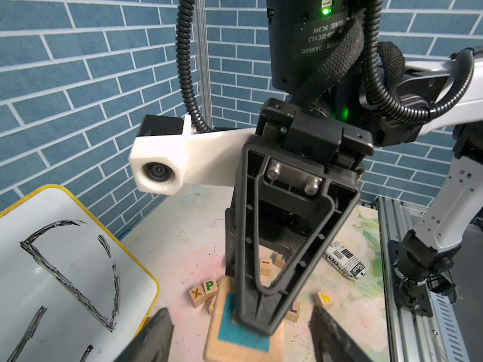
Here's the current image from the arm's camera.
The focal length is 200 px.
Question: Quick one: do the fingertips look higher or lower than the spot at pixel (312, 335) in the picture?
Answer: Higher.

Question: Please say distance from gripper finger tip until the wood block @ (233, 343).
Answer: 1.8 centimeters.

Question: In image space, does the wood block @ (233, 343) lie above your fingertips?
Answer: No.

